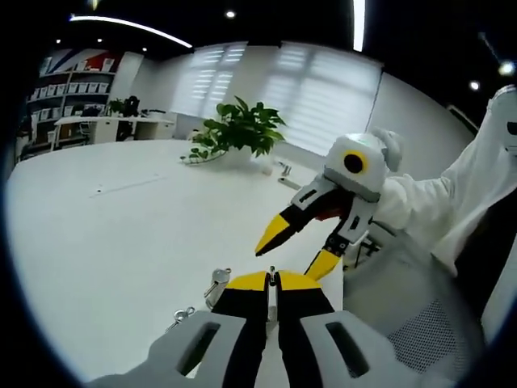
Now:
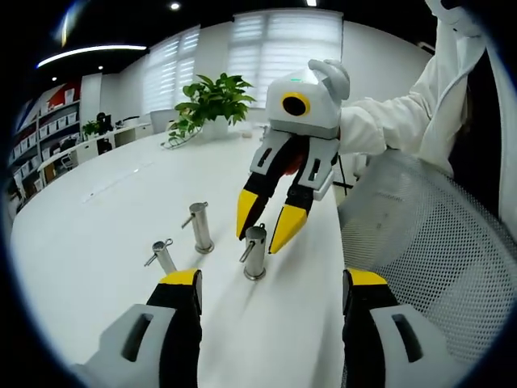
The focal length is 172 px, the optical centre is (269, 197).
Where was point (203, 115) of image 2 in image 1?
[231, 140]
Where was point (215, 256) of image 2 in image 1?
hidden
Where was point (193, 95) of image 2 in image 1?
[225, 115]
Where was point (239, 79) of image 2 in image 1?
[274, 114]
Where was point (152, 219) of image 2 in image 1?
[161, 249]
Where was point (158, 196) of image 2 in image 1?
[171, 222]
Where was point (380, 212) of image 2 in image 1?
[382, 293]
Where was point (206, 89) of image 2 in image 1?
[240, 114]
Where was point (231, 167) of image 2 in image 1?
[248, 208]
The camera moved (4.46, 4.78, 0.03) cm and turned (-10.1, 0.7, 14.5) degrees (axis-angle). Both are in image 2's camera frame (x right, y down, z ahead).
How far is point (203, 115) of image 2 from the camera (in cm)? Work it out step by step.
Match in image 1: (231, 140)
Lens distortion: too large to triangulate
Depth ≈ 68.3 cm
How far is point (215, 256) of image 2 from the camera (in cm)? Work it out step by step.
Match in image 1: hidden, so can't triangulate
Depth ≈ 20.1 cm
